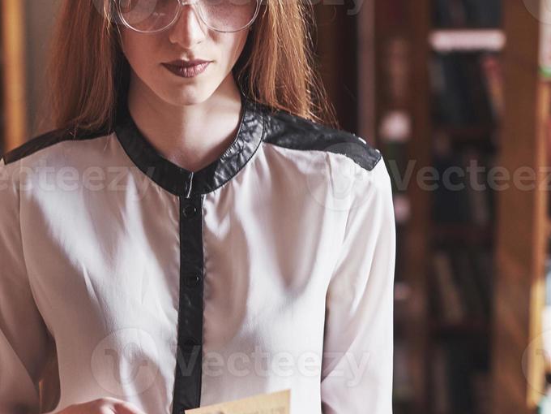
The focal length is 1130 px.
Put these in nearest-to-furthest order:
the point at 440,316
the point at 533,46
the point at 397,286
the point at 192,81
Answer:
1. the point at 192,81
2. the point at 533,46
3. the point at 440,316
4. the point at 397,286

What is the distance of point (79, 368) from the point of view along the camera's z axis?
1230 mm

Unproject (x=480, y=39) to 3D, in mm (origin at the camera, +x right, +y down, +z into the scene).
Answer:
(923, -755, 5214)

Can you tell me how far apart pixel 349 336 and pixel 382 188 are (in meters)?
0.17

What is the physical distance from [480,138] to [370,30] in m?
0.93

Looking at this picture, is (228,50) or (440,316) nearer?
(228,50)

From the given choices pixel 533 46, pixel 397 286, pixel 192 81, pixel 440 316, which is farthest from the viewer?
pixel 397 286

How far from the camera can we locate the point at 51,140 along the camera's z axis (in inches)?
50.8

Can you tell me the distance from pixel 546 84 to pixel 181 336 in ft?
5.51

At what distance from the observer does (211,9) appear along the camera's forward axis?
1.18 metres

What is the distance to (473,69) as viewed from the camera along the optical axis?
13.8 ft

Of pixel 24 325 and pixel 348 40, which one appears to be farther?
pixel 348 40

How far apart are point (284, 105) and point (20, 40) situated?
2313 mm

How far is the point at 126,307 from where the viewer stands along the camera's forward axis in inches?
48.0

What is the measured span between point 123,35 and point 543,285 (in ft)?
5.82

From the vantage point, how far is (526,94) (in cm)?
279

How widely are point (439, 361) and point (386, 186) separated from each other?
3100mm

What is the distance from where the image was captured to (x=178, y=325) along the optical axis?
123cm

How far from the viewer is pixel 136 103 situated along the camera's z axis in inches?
51.3

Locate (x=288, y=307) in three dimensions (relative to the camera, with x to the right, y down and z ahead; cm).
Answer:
(1, 11, 124)

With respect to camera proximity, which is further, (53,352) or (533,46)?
(533,46)

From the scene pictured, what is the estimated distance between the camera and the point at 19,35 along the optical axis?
3.47 meters

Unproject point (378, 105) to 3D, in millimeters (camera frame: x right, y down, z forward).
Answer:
(415, -414, 4667)
